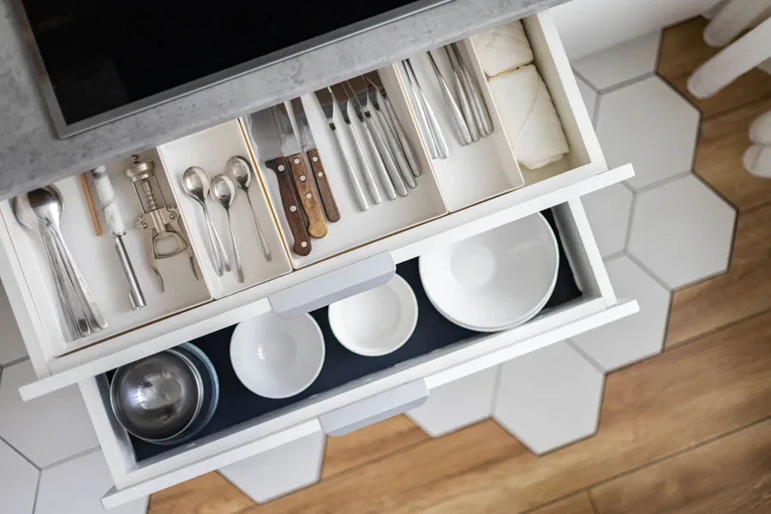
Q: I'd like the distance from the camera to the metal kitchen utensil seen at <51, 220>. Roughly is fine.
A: About 1.05 m.
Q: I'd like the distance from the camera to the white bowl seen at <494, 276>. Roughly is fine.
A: About 1.19 m.
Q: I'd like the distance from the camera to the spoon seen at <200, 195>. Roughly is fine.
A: About 1.06 m.
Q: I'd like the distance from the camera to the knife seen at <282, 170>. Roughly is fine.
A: About 1.08 m.
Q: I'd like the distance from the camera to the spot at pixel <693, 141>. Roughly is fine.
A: About 1.49 m.
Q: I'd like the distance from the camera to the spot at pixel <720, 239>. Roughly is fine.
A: About 1.50 m.
